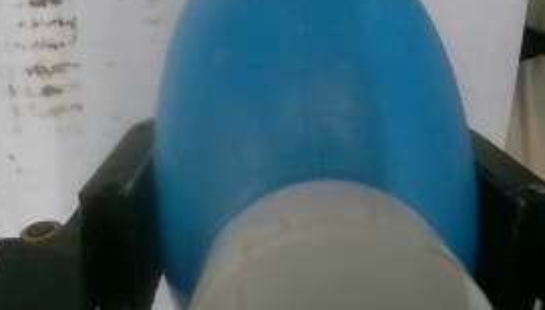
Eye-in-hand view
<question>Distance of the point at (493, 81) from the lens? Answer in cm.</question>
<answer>Around 22.3 cm</answer>
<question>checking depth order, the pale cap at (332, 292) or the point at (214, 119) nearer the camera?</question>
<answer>The pale cap at (332, 292)</answer>
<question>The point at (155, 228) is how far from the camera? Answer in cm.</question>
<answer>Around 8.5 cm</answer>
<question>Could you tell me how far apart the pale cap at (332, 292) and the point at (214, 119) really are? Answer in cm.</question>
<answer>Around 3.6 cm</answer>
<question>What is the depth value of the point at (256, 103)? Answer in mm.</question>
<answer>Around 74 mm</answer>
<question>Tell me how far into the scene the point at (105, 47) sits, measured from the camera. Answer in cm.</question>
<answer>Around 21.7 cm</answer>
